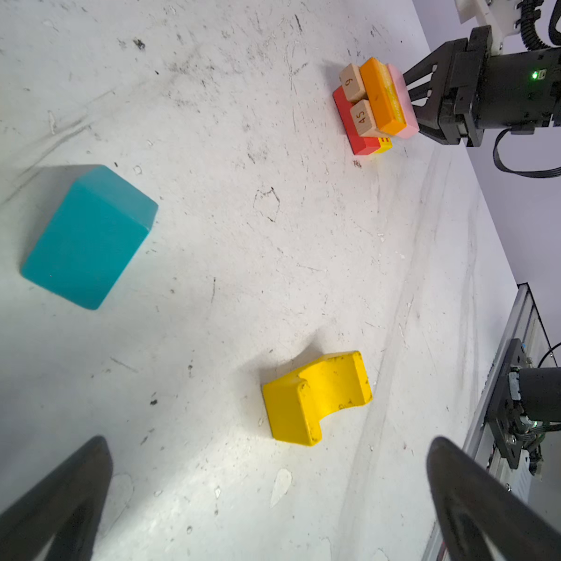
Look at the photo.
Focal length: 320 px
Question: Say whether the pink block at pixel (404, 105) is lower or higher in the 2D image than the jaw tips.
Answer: Higher

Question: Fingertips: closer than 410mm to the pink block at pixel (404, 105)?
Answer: Yes

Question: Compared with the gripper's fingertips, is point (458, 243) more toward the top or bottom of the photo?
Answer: Top

